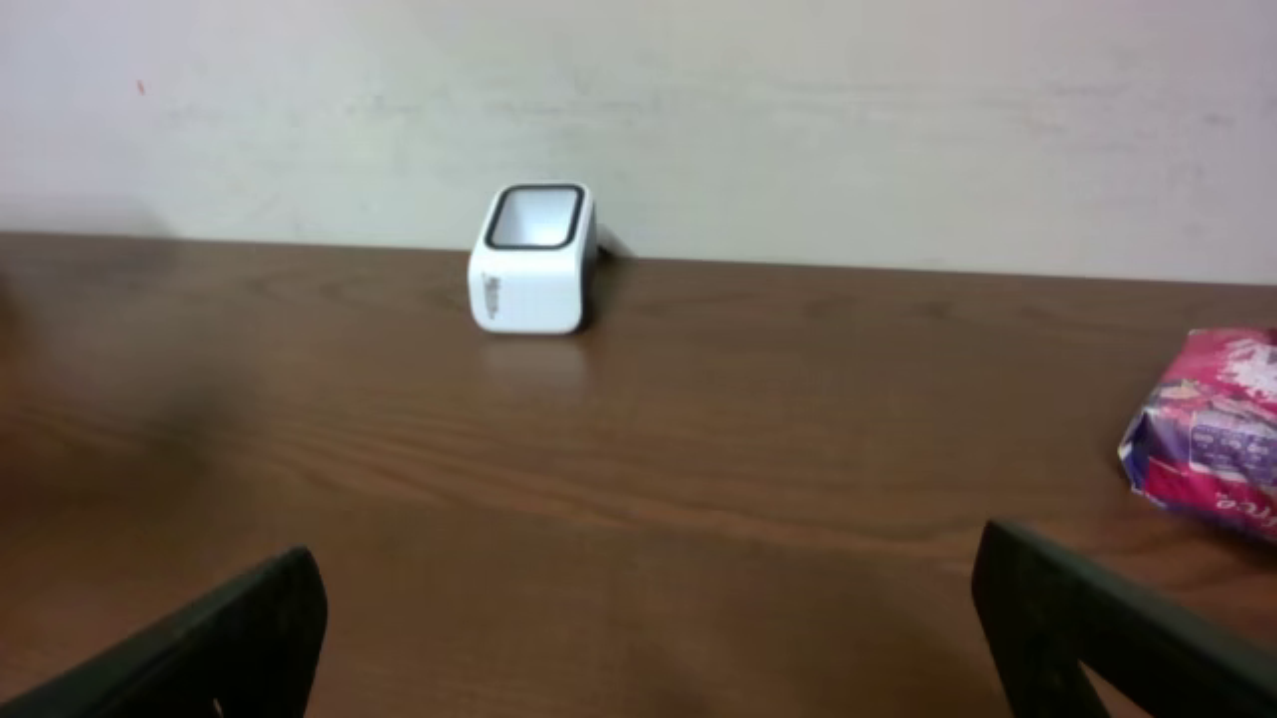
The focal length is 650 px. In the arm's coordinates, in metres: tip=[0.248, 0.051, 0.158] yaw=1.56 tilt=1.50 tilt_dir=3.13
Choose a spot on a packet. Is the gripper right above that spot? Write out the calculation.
Packet: at (1218, 439)
Spot straight below the gripper: below the picture
Offset right in the picture ≈ 0.263 m
Offset up in the picture ≈ 0.176 m
Picture right, in the arm's axes = (cos(yaw), sin(yaw)) = (cos(1.56), sin(1.56)) = (0.011, 1.000)
Picture up, in the arm's axes = (-sin(yaw), cos(yaw)) = (-1.000, 0.011)
Move = offset right × picture right + offset up × picture up = 0.263 × (0.011, 1.000) + 0.176 × (-1.000, 0.011) = (-0.173, 0.265) m
Target = tip + move = (0.248, 0.051) + (-0.173, 0.265) = (0.075, 0.316) m
Length of the move = √((-0.173)² + 0.265²) = 0.316 m
Lined up (within 0.02 m)? 0.316 ≥ 0.02, so no
